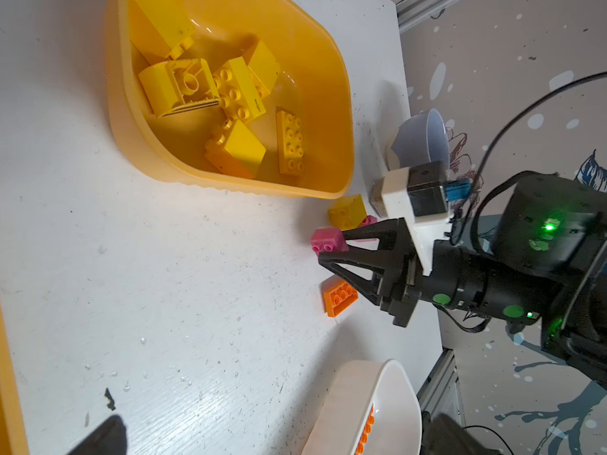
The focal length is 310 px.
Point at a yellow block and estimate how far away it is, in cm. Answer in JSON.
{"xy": [233, 150], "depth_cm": 26.4}
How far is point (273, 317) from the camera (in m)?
0.335
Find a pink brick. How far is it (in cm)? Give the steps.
Position in the image: (329, 240)
Endpoints: (310, 242), (343, 238)
Size in pixels = sqrt((343 - 310)^2 + (242 - 238)^2) = 33 px
Real size ≈ 3.6 cm
Depth = focal length * real size / size in pixels = 310 * 3.6 / 33 = 33.8 cm
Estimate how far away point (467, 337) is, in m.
0.732
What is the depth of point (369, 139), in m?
0.514
